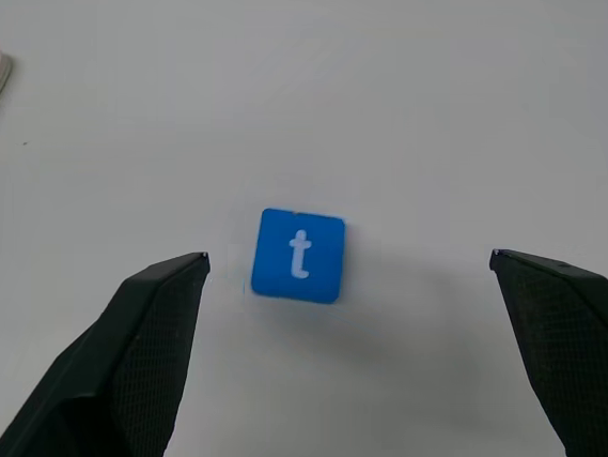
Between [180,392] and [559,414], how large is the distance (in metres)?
0.071

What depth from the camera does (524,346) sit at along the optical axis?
0.089 metres

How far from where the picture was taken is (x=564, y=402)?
0.075 metres

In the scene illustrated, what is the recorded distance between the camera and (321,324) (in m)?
0.146

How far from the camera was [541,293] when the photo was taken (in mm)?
83

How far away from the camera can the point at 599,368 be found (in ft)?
0.217

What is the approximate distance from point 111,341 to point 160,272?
20mm

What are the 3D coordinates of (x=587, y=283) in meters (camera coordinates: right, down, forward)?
(0.050, 0.010, 0.073)

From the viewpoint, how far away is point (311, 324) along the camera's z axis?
0.479 feet

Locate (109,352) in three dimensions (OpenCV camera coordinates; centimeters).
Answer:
(-2.8, 1.8, 6.1)

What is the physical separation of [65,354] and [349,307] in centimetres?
10.2

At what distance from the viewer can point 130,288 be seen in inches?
2.87

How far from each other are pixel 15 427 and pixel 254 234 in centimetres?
10.7

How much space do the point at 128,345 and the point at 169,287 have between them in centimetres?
1.6

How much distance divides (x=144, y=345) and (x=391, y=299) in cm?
10.2

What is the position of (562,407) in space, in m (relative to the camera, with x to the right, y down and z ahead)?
(0.047, 0.033, 0.075)

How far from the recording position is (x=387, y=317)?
0.148 meters

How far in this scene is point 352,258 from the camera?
0.518ft
